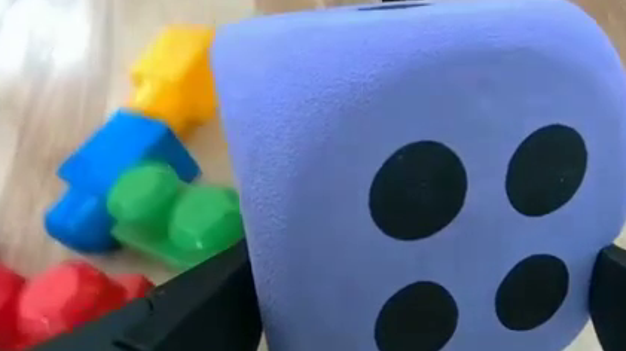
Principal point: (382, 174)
<question>Measured from the gripper fingertips, where does the purple die sit? Use millimeters and the camera axes x right, y down, z forward, and give x, y, z.</question>
<answer>(-3, -28, -33)</answer>
